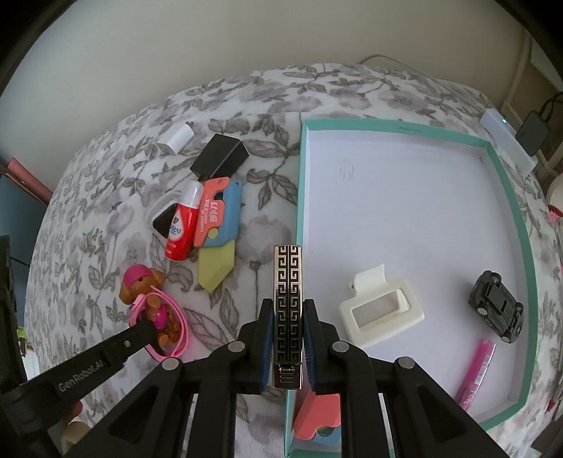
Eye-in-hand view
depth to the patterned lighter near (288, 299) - 11.0 cm
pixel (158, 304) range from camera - 15.4 cm
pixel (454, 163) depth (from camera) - 17.1 cm
